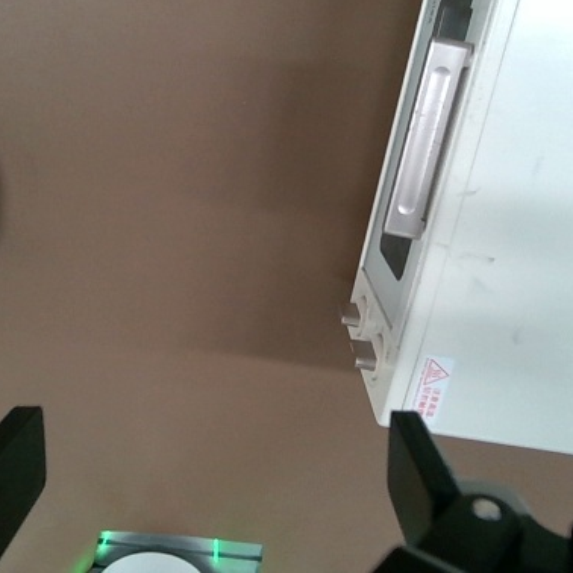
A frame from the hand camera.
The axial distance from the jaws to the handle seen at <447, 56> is 23 centimeters.
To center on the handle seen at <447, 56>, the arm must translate right.
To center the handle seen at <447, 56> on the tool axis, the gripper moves 13 centimeters to the right and 12 centimeters up.
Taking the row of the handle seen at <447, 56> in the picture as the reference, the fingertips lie below it.
